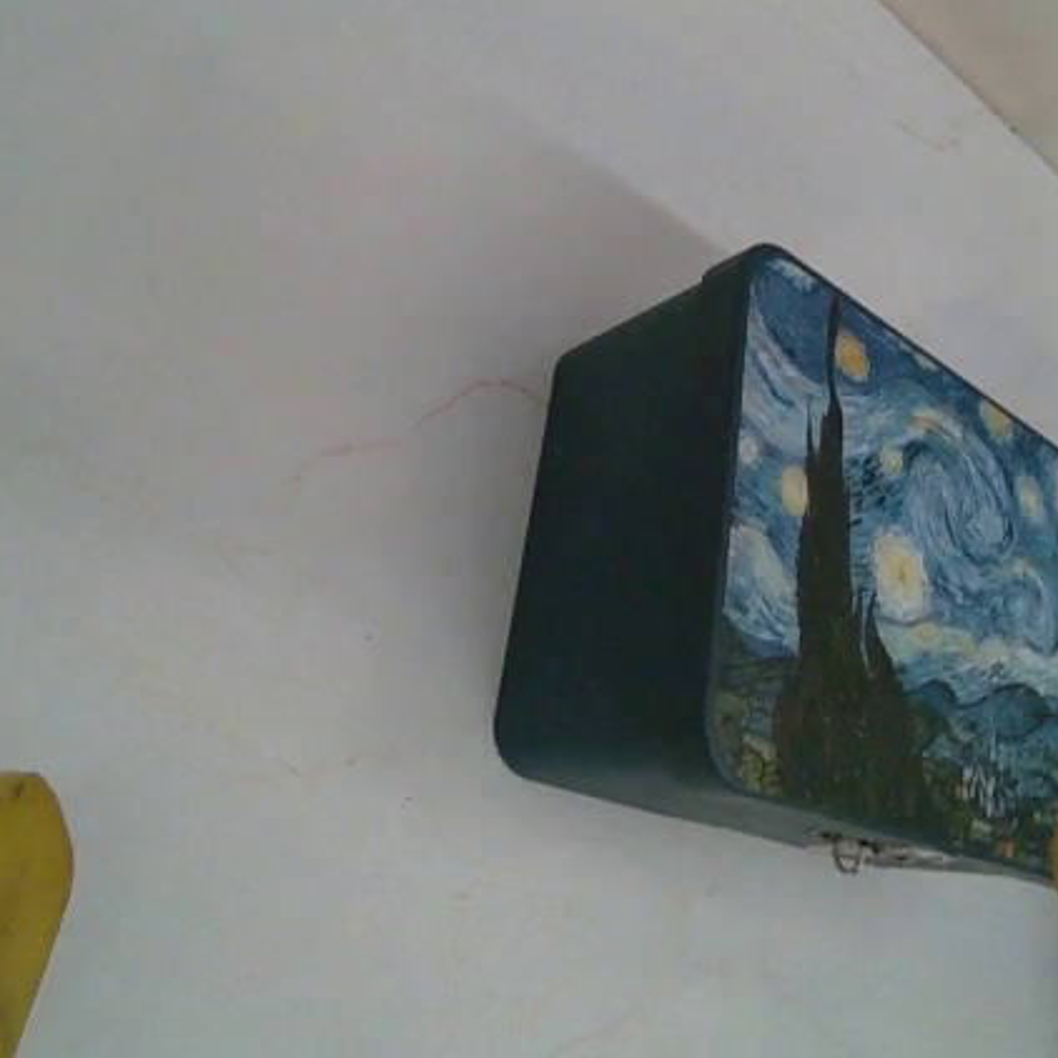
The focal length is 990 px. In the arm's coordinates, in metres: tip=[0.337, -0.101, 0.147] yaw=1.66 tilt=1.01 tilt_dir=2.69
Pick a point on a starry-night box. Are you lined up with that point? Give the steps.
Starry-night box: pixel (843, 572)
Going straight down, the gripper lands at: (131, 824)
Error right in the image ≈ 0.126 m
Error up in the image ≈ 0.053 m
Image right, in the arm's axes = (cos(yaw), sin(yaw)) = (cos(1.66), sin(1.66)) = (-0.089, 0.996)
Image up, in the arm's axes = (-sin(yaw), cos(yaw)) = (-0.996, -0.089)
Move = error right × image right + error up × image up = 0.126 × (-0.089, 0.996) + 0.053 × (-0.996, -0.089) = (-0.064, 0.121) m
New position = tip + move = (0.337, -0.101) + (-0.064, 0.121) = (0.273, 0.020) m
Length of the move = √((-0.064)² + 0.121²) = 0.137 m
Lined up (within 0.02 m)? 0.137 ≥ 0.02, so no
